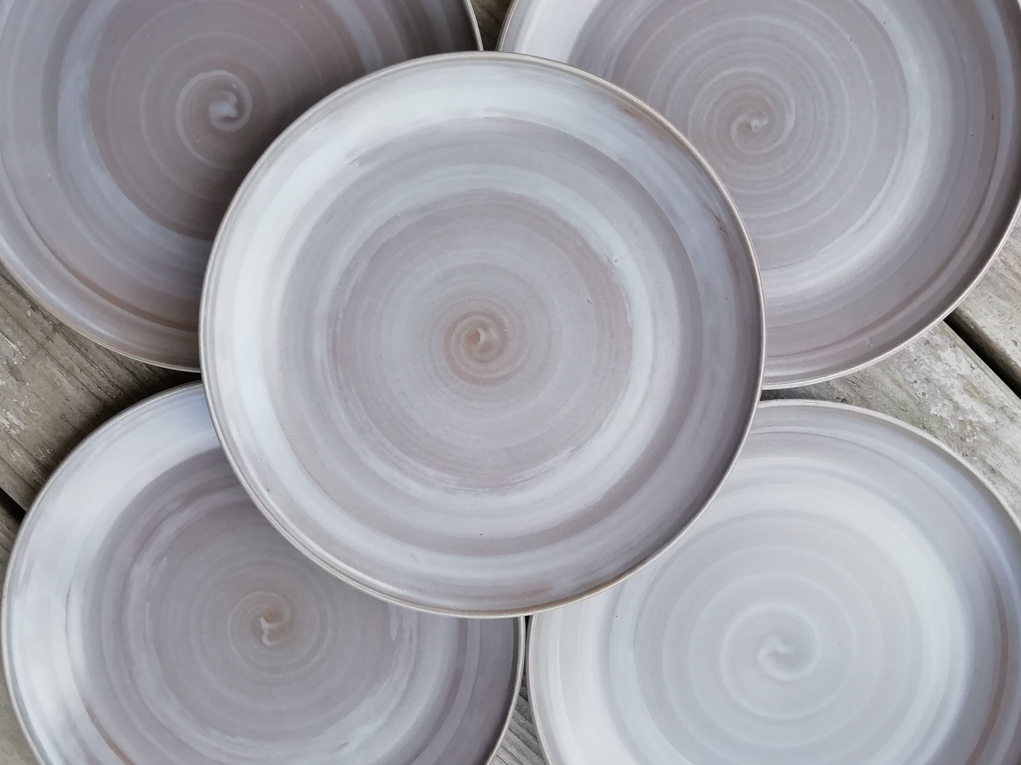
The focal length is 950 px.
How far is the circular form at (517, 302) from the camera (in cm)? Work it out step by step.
Edges: (481, 53), (481, 618)
Real size ≈ 27.7 cm
Size in the image = 618 - 53 = 565 px
Distance from the camera = focal length · real size / size in the image = 950 · 27.7 / 565 = 46.6 cm
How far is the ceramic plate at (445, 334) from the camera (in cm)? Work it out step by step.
Edges: (198, 334), (764, 334)
Real size ≈ 27.7 cm
Size in the image = 764 - 198 = 566 px
Distance from the camera = focal length · real size / size in the image = 950 · 27.7 / 566 = 46.5 cm
